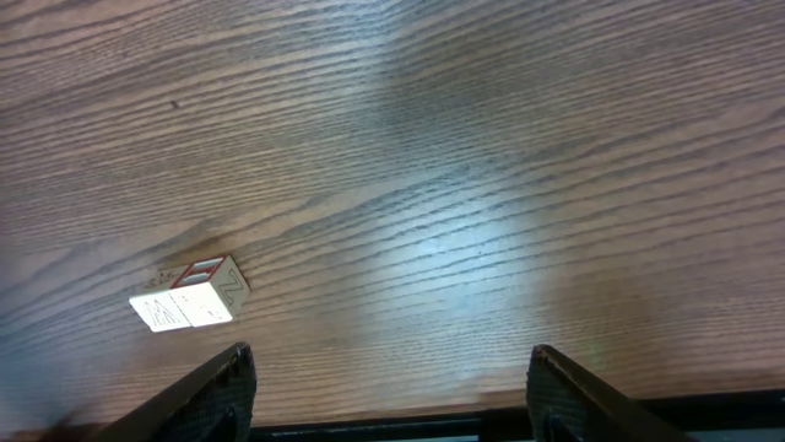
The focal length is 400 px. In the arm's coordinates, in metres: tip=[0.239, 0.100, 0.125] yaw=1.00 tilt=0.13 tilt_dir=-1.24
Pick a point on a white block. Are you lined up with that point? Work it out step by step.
White block: pixel (194, 296)
Where the gripper would land: (410, 157)
Error right in the picture: about -0.126 m
Error up in the picture: about -0.081 m
Picture right, in the arm's axes = (cos(yaw), sin(yaw)) = (cos(1.00), sin(1.00)) = (0.540, 0.841)
Picture up, in the arm's axes = (-sin(yaw), cos(yaw)) = (-0.841, 0.540)
Move = error right * picture right + error up * picture up = -0.126 * (0.540, 0.841) + (-0.081) * (-0.841, 0.540) = (0.000, -0.150) m
New position = tip + move = (0.239, 0.100) + (0.000, -0.150) = (0.239, -0.050) m
Length of the move = sqrt(0.000^2 + (-0.150)^2) = 0.150 m
Lined up (within 0.02 m)? 0.150 >= 0.02, so no
